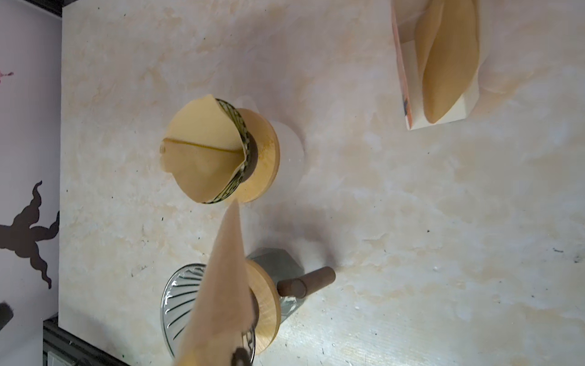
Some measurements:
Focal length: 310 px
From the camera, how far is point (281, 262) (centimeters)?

The depth is 41.9 cm.

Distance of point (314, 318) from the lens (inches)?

15.9 in from the camera.

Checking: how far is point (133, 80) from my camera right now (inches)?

It's 20.9 in away.

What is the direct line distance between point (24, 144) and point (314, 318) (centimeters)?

Estimated: 72.0 cm.

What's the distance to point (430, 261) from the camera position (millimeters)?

Approximately 361 mm.

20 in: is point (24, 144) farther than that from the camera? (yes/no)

yes

